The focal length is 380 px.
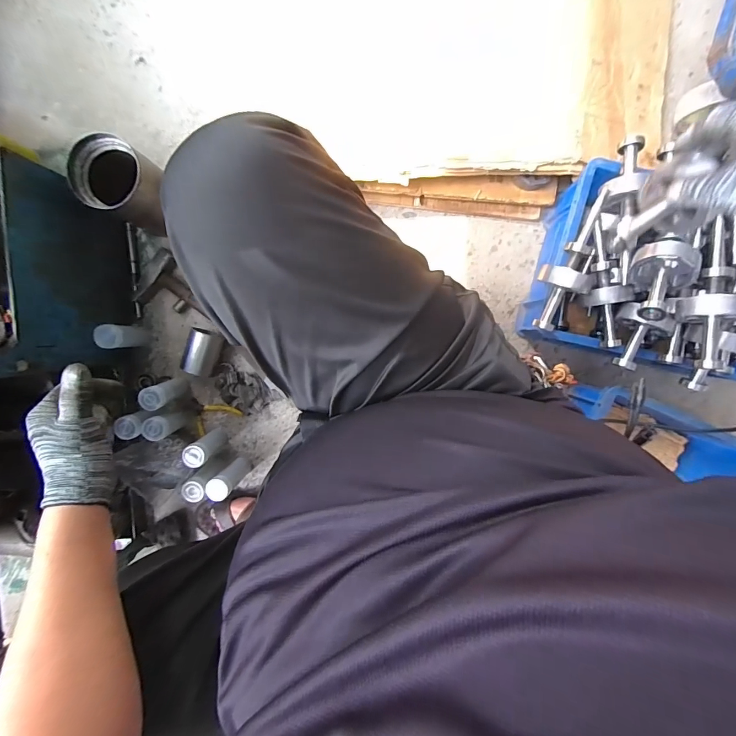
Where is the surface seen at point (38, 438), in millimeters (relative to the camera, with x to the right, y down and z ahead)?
(-327, 70, 375)

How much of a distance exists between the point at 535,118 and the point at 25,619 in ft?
3.196

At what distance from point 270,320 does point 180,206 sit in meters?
0.102

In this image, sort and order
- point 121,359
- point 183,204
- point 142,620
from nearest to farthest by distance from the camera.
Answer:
1. point 183,204
2. point 142,620
3. point 121,359

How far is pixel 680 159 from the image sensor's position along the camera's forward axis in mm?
384

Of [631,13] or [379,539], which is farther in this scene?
[631,13]

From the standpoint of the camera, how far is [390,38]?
0.730 m

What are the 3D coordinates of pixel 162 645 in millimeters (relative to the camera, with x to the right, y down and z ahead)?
(-208, 282, 382)

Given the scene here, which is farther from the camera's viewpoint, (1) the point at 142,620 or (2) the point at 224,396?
(2) the point at 224,396

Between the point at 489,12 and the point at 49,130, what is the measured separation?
0.894 m

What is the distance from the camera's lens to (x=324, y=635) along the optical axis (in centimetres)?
23.2

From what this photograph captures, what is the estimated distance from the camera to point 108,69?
29.35 inches

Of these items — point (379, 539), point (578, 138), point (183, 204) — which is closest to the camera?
point (379, 539)

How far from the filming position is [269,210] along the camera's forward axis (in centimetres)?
26.9

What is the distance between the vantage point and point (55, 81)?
0.763m

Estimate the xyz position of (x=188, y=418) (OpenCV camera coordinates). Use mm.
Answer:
(-380, 107, 800)

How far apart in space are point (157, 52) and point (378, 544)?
1.012m

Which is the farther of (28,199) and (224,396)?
(224,396)

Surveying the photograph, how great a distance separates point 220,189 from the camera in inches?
10.16

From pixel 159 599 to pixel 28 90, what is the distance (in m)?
1.003

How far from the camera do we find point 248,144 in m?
0.257

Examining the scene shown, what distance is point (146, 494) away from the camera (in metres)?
0.775

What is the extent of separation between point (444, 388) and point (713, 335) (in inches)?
17.03
